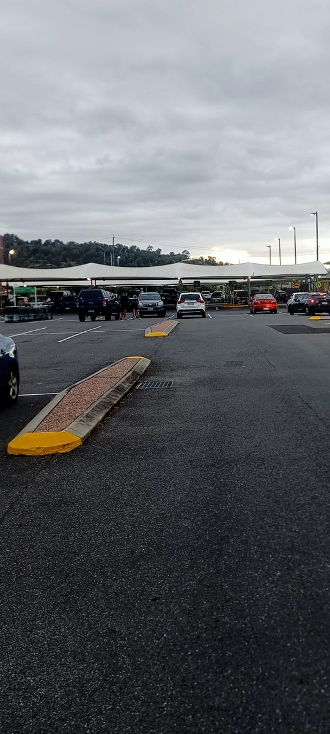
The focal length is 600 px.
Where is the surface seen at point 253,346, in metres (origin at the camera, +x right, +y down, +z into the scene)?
(2.57, -0.59, 17.52)

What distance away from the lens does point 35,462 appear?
6.19 metres

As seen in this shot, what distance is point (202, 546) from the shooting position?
3.97m

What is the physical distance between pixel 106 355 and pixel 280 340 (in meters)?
5.99

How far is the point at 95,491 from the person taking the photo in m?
5.17

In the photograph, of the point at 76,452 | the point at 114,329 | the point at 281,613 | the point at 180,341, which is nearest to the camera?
the point at 281,613

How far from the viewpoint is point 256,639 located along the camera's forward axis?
290cm

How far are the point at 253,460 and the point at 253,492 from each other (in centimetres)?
94

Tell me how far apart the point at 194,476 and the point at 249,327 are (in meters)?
21.6

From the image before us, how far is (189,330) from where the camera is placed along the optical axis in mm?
25312

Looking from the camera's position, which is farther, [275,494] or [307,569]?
[275,494]

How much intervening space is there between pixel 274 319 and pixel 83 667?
32.4m

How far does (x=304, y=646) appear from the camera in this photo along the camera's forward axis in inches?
111

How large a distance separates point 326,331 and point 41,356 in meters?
11.9

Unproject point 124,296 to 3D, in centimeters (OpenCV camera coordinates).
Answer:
(-276, -478, 4084)

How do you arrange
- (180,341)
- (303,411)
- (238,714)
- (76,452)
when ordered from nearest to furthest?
1. (238,714)
2. (76,452)
3. (303,411)
4. (180,341)

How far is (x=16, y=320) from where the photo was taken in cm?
4072

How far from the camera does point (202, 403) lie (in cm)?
897

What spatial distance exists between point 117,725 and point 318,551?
187 centimetres

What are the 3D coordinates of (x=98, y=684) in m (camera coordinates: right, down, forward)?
(-0.29, 1.39, 2.63)

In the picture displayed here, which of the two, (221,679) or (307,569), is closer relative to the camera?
(221,679)

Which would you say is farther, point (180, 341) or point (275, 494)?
point (180, 341)

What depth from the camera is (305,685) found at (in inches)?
101
